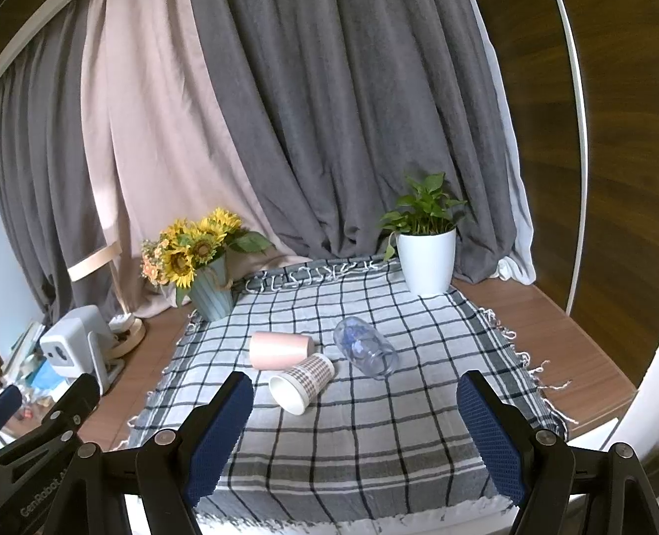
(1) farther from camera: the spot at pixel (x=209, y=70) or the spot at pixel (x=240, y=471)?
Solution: The spot at pixel (x=209, y=70).
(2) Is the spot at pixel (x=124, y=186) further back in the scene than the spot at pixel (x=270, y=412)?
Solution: Yes.
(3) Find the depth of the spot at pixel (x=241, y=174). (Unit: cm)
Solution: 82 cm.
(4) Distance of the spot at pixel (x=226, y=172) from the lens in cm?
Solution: 77 cm.
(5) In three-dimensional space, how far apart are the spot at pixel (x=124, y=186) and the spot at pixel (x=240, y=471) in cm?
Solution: 81 cm.
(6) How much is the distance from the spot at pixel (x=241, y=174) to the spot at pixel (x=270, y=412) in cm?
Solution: 64 cm.
